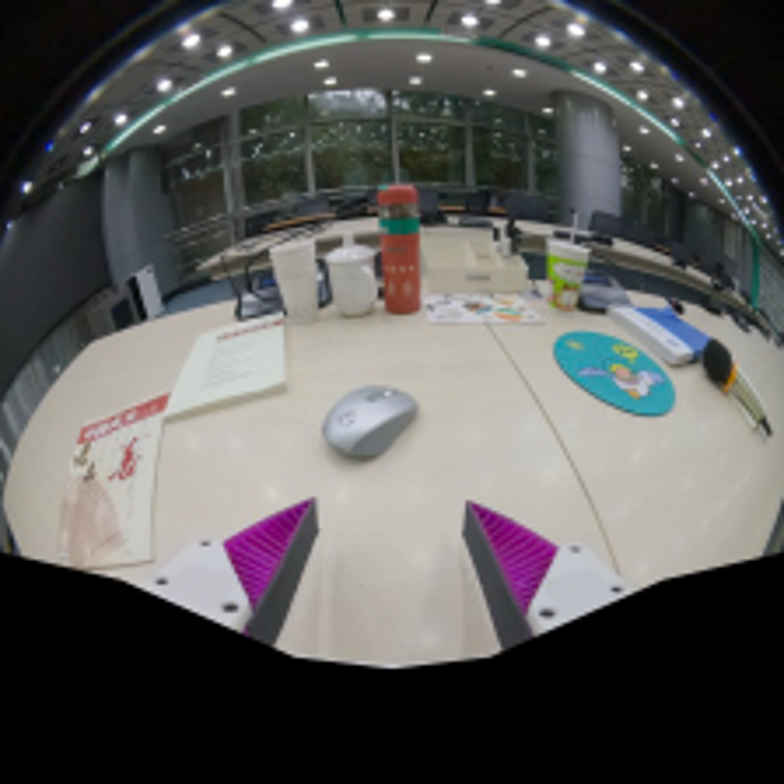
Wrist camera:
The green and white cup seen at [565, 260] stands 13 cm high.
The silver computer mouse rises 3 cm from the table.
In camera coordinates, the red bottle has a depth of 41 cm.
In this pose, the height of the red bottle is 21 cm.
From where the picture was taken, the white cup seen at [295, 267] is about 45 cm away.
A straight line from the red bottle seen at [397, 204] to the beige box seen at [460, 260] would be 24 cm long.
